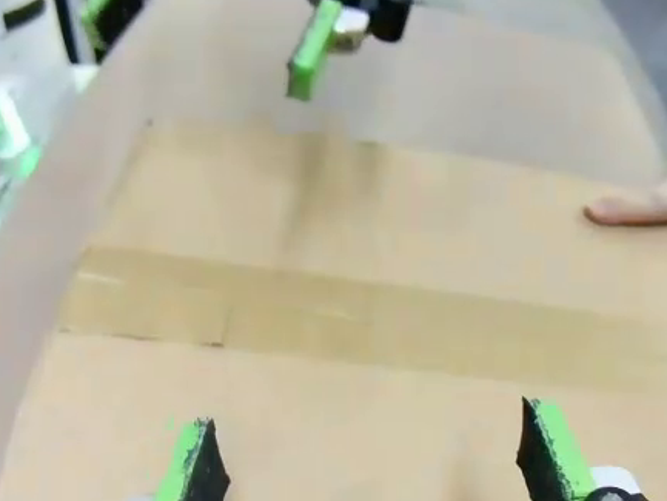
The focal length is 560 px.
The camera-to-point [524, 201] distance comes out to 307 millimeters.
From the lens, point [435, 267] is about 270 millimeters away.
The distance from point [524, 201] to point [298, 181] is 128 millimeters.
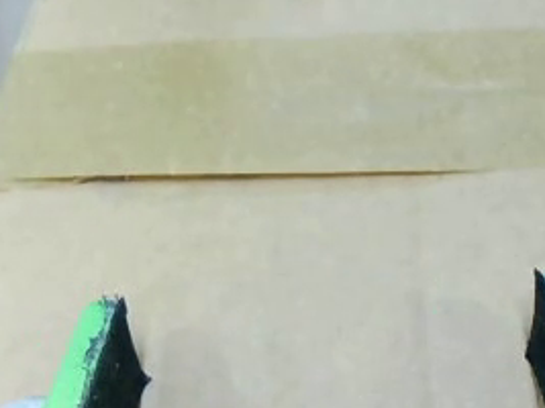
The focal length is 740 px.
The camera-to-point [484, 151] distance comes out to 176 millimeters.
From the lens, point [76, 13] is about 225 millimeters away.
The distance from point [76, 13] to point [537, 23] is 142 millimeters.
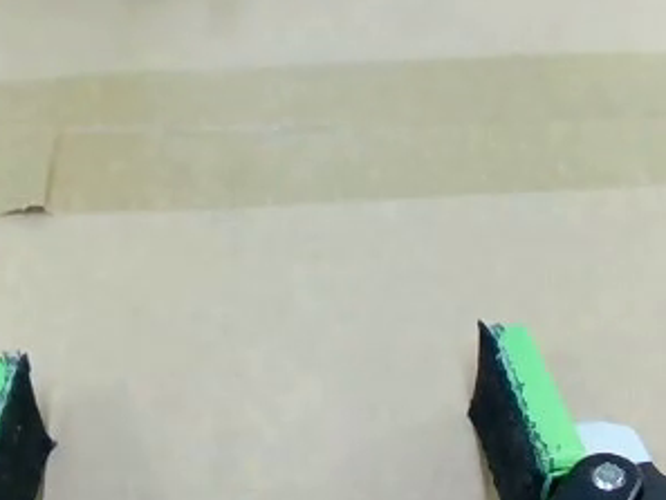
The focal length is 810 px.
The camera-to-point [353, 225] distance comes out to 174 millimeters.
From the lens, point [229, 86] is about 207 millimeters away.
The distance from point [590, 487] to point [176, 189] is 116 millimeters.
